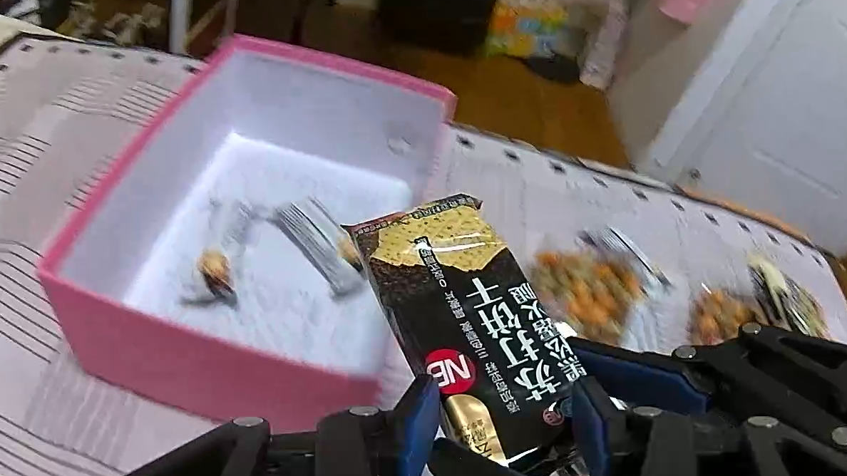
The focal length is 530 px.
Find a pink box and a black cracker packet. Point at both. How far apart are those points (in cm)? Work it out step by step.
Pink box: pixel (272, 125), depth: about 46.2 cm
Black cracker packet: pixel (466, 317), depth: about 18.9 cm
Gap across the image: about 25.5 cm
Depth gap = 46.2 - 18.9 = 27.3 cm
Straight-line distance = sqrt(gap across the image^2 + depth gap^2) = sqrt(25.5^2 + 27.3^2) = 37.4 cm
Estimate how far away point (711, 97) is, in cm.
137.3
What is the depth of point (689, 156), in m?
1.517
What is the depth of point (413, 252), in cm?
20.3
